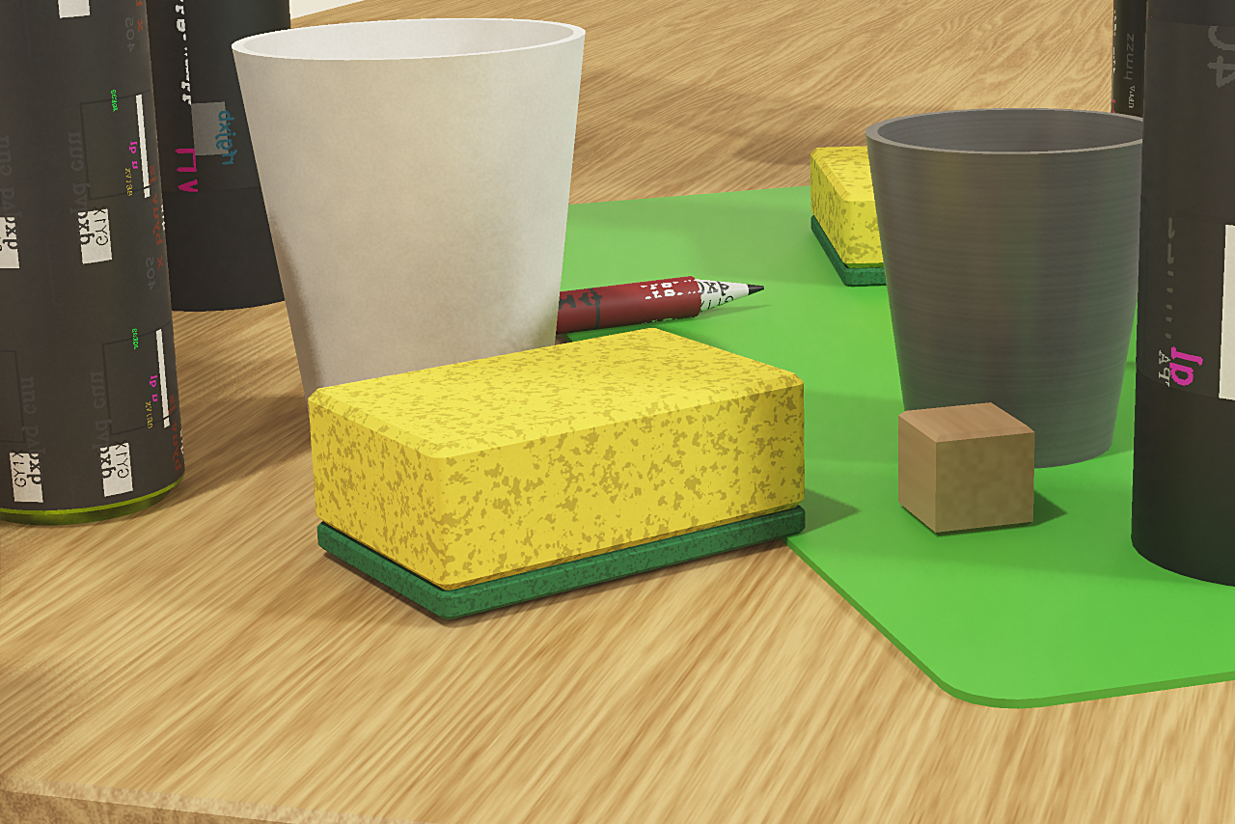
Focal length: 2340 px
(1) Depth reading at the surface at 1085,782?
a: 0.400 meters
b: 0.220 meters
Solution: a: 0.400 meters
(2) Depth of the cup at 1013,263 from the viewer?
a: 0.548 meters
b: 0.290 meters
Solution: a: 0.548 meters
(3) depth of the cube at 966,468
a: 0.300 meters
b: 0.518 meters
c: 0.895 meters
Solution: b: 0.518 meters
